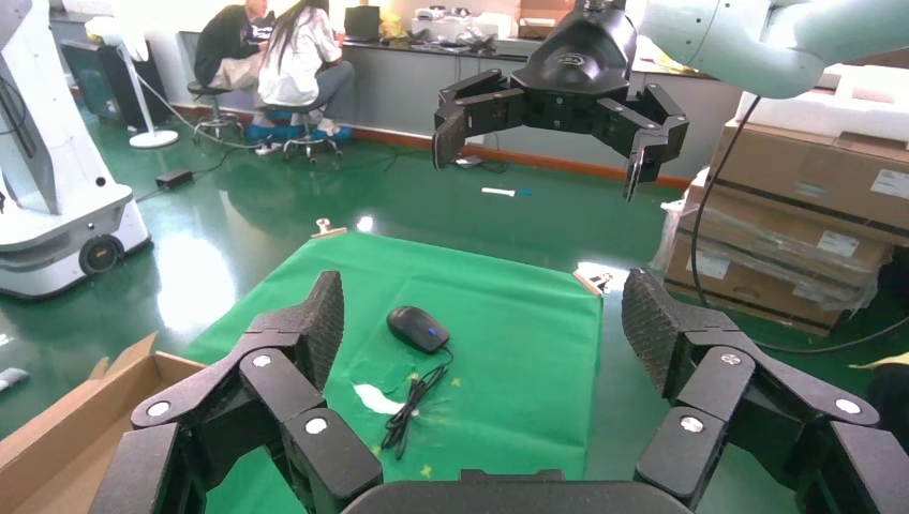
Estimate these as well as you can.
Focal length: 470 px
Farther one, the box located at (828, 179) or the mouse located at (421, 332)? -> the box
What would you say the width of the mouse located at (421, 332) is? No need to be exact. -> 6 centimetres
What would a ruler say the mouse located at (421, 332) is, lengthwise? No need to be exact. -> 9 centimetres
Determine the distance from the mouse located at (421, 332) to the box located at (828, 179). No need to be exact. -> 130 centimetres
